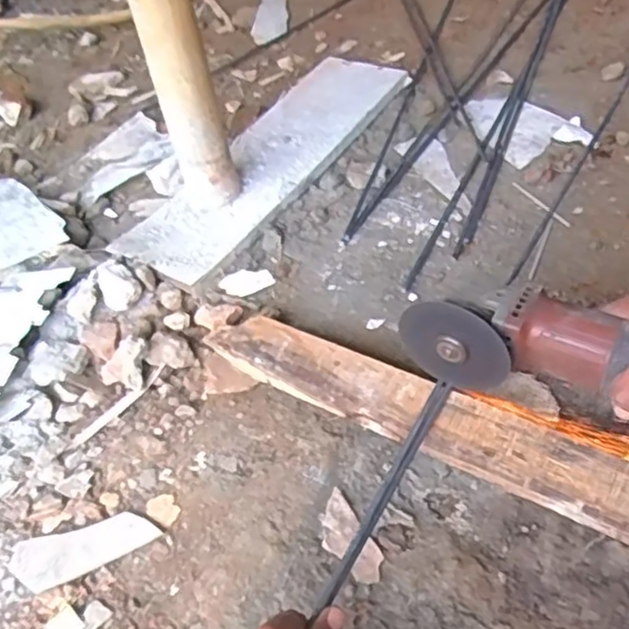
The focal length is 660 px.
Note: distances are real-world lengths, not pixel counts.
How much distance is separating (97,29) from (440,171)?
2.444ft

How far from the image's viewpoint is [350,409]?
24.36 inches

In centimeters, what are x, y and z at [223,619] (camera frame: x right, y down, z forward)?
(-7.2, 24.2, 52.8)

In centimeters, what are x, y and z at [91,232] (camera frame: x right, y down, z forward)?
(-29.7, -10.9, 88.6)

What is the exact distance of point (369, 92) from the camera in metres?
1.020

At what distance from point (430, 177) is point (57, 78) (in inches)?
28.07

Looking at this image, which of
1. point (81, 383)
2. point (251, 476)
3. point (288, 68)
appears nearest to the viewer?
point (251, 476)

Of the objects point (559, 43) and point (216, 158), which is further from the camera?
point (559, 43)

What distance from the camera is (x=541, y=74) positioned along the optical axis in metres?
1.038

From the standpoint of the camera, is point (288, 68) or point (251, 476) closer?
point (251, 476)

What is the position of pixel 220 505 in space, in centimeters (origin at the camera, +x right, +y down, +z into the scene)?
(-8.5, 17.2, 59.8)

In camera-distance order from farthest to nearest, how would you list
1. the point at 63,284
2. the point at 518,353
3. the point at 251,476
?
the point at 63,284 → the point at 251,476 → the point at 518,353

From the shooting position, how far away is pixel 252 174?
0.908 meters

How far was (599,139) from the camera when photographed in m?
0.913

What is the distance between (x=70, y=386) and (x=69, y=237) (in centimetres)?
23.5

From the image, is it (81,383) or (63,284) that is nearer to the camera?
(81,383)

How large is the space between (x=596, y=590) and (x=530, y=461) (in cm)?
11.5

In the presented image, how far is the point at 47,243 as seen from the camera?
840 millimetres

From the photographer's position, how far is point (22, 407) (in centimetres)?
68.3

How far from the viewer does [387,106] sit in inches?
40.05

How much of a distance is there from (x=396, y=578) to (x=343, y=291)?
34.6cm

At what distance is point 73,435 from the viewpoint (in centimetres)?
66.2
